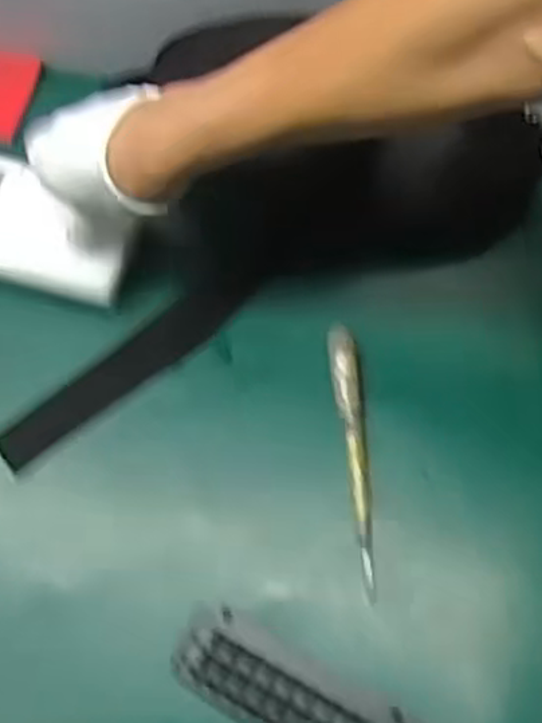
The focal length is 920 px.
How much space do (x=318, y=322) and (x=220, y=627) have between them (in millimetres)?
194

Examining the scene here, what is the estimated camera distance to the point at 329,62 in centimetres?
38.1

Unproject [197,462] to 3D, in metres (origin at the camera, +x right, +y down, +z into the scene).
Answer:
(-0.044, 0.060, 0.601)

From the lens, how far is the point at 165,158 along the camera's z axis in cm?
44.5

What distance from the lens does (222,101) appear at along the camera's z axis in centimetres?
41.8

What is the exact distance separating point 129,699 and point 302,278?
0.264 meters

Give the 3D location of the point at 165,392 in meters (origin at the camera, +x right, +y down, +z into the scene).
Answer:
(-0.066, 0.017, 0.607)

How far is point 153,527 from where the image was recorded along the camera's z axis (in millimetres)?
593

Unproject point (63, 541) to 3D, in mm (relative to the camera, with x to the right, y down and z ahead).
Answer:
(-122, 103, 591)

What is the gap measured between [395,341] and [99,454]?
19.8 cm

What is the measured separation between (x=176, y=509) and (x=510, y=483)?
210mm

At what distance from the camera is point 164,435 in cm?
60.3

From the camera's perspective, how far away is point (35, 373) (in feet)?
2.011

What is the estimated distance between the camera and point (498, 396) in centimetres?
60.5

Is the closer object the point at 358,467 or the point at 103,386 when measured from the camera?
the point at 358,467

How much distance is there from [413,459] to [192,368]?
0.503 feet

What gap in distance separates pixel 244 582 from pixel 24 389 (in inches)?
7.19

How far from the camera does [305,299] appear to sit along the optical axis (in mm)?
610

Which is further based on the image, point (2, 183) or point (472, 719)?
point (2, 183)

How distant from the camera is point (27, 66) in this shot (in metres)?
0.706
